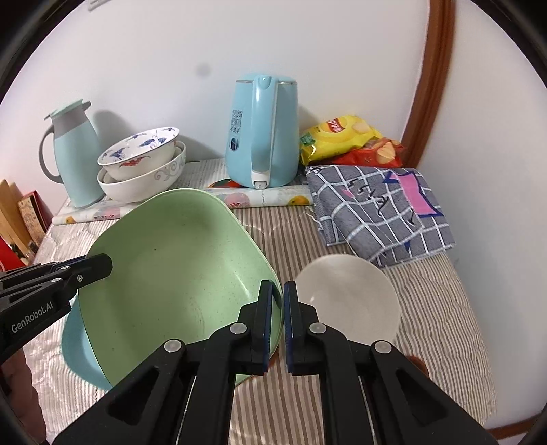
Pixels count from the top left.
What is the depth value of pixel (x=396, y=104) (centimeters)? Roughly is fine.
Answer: 42
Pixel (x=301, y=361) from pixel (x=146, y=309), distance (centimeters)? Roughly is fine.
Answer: 13
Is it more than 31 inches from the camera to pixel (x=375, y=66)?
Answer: no
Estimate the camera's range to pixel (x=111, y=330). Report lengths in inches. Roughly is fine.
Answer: 4
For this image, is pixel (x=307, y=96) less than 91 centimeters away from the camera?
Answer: yes
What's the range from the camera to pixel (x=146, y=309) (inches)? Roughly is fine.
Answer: 5
